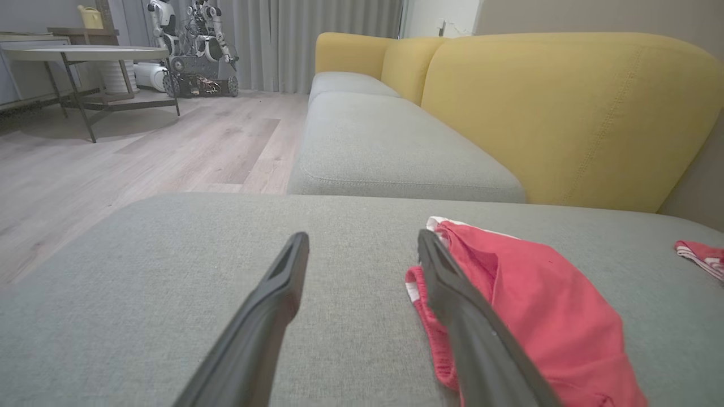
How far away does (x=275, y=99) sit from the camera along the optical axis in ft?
9.686

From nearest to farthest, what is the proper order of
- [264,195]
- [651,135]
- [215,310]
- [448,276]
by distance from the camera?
1. [448,276]
2. [215,310]
3. [264,195]
4. [651,135]

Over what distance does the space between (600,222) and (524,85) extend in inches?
18.74

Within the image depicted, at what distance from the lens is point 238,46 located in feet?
10.121

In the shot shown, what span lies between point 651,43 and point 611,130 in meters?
0.171

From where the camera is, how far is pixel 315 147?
69.2 centimetres

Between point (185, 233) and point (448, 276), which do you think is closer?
point (448, 276)

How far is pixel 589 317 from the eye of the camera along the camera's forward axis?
0.651 ft

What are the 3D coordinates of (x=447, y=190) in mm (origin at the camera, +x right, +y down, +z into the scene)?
(186, -55, 605)

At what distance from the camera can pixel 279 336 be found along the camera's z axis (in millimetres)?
74

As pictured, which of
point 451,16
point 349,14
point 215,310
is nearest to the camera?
point 215,310

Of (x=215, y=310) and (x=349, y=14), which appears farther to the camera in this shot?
(x=349, y=14)

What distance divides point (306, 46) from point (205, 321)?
12.020 feet

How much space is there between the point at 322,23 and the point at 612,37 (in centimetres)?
327.8

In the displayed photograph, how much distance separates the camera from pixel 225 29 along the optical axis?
2.982 metres

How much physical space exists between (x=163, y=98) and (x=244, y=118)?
3.481ft

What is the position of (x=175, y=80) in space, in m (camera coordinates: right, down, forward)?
(-1.765, -1.283, 2.558)

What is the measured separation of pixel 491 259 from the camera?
0.205 meters

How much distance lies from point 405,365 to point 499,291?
0.086 meters

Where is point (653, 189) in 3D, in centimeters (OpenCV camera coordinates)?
(66.5, -6.0, 60.1)

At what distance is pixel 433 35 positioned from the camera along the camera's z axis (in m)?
2.164

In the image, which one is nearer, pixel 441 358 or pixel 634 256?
pixel 441 358

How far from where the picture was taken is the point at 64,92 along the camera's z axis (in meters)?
1.845
